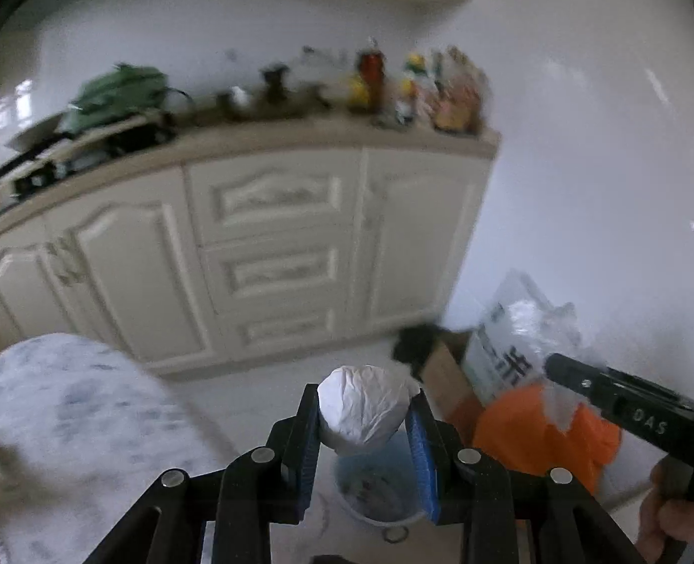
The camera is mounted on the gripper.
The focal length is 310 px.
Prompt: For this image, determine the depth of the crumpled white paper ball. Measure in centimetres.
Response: 9.8 centimetres

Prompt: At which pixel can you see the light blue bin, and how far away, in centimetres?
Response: 379,491, 72.5 centimetres

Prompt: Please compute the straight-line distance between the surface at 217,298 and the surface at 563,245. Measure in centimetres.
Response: 94.7 centimetres

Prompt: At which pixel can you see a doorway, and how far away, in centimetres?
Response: not visible

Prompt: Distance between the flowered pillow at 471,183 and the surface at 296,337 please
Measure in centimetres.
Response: no flowered pillow in view

